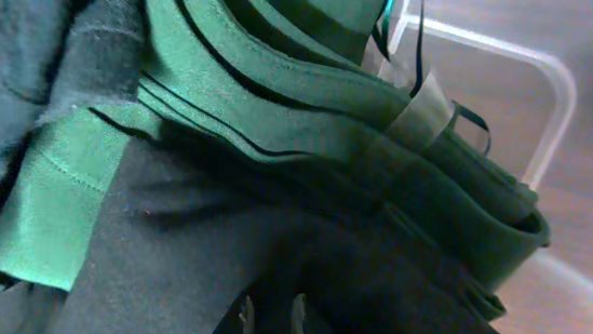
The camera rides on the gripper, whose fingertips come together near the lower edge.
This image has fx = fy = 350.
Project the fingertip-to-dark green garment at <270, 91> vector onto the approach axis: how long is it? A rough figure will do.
1 inch
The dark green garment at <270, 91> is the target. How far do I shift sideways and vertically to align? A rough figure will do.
left by 0 inches, up by 2 inches
